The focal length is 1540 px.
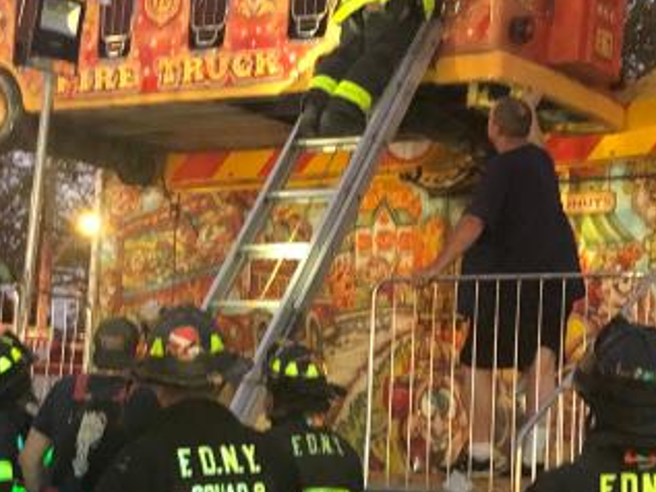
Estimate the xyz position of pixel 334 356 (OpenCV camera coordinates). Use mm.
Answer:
(43, 801, 11263)

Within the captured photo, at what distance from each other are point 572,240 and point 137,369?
3893 millimetres

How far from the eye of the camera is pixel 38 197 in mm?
10224

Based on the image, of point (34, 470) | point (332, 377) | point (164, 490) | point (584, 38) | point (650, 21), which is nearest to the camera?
point (164, 490)

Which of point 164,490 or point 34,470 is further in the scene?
point 34,470

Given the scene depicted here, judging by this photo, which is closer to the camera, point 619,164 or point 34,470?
point 34,470

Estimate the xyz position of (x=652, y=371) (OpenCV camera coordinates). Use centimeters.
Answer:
(80, 31, 385)

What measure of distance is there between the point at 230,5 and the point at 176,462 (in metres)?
6.46

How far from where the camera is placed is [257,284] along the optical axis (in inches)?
457

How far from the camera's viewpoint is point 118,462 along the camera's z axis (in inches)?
164

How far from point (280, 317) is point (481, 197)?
1163 millimetres

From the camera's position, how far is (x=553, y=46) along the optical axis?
9.46 metres

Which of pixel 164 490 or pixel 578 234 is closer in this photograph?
pixel 164 490

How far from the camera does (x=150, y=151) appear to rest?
489 inches

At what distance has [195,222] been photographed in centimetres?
1227

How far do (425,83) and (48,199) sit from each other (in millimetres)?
4534

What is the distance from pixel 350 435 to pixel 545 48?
330 centimetres

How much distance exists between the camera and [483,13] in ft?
29.7

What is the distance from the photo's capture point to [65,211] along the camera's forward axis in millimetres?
25322

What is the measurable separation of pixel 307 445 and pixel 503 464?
2.46m

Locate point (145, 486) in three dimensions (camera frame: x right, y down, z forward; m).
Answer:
(-0.48, 0.63, 4.09)

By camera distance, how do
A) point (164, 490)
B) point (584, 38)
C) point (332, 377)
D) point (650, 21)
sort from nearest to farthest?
1. point (164, 490)
2. point (584, 38)
3. point (332, 377)
4. point (650, 21)

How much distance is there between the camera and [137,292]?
12.4 m
